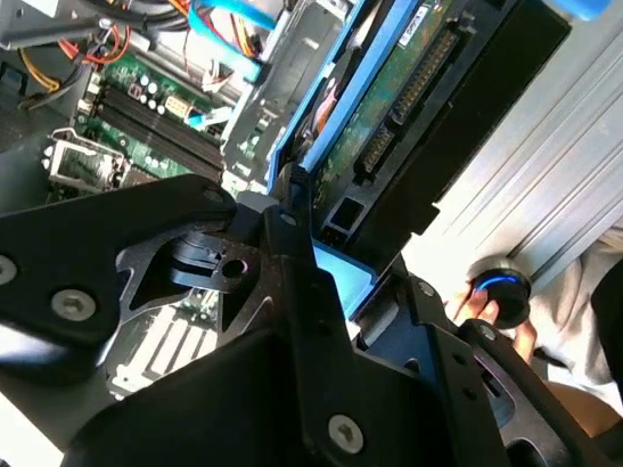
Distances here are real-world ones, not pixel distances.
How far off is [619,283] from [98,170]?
2.395 feet

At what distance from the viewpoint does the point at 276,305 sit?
0.088 m

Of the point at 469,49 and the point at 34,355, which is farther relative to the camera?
the point at 469,49

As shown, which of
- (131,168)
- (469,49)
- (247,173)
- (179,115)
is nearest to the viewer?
(469,49)

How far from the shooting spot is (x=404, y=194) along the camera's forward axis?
124 millimetres

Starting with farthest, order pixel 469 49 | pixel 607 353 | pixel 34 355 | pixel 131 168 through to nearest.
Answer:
pixel 607 353, pixel 131 168, pixel 469 49, pixel 34 355

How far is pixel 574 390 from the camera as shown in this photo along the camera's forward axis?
63.7cm

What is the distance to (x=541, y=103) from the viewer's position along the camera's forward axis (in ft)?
1.349

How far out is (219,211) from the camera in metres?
0.108

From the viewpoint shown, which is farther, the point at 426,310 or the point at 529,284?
the point at 529,284

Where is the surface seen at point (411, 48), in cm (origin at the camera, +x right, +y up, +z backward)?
(2.6, 4.8, -11.7)

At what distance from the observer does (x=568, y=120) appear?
0.416 meters

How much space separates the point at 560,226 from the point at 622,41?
0.174 meters

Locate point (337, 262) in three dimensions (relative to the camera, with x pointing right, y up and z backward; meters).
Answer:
(0.007, -0.008, -0.129)

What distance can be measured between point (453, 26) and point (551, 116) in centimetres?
36.7

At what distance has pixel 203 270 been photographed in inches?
4.30

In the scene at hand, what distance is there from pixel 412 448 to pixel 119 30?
41.9cm

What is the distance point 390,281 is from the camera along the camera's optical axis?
13.6 cm

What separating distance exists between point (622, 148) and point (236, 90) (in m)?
0.364

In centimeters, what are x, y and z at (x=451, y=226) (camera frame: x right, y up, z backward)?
(14.7, 0.8, -47.8)

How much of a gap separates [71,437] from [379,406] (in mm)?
50

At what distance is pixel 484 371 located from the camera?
0.112 m

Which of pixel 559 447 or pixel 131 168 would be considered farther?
pixel 131 168
